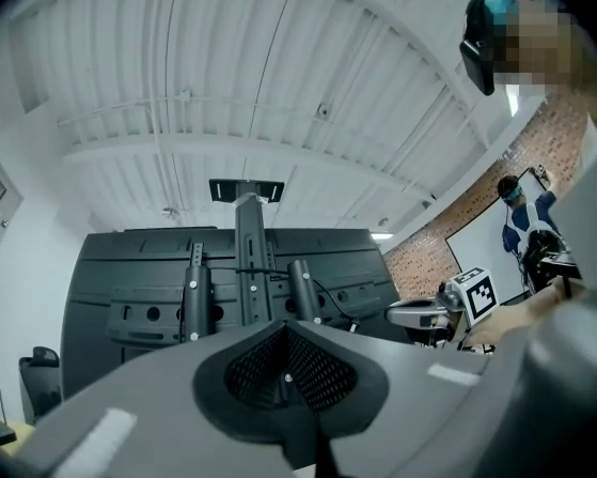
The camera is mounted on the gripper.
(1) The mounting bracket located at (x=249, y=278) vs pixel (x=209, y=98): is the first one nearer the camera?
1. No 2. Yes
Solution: 2
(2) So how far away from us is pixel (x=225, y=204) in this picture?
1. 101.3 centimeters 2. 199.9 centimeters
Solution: 2
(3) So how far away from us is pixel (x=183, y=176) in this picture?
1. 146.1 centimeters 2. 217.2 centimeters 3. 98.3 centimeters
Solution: 1
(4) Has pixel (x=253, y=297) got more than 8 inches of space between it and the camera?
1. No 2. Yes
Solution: 2
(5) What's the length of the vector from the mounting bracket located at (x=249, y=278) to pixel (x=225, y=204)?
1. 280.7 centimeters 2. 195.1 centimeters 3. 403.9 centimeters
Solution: 2
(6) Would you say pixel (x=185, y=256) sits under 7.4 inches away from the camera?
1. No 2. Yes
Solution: 1
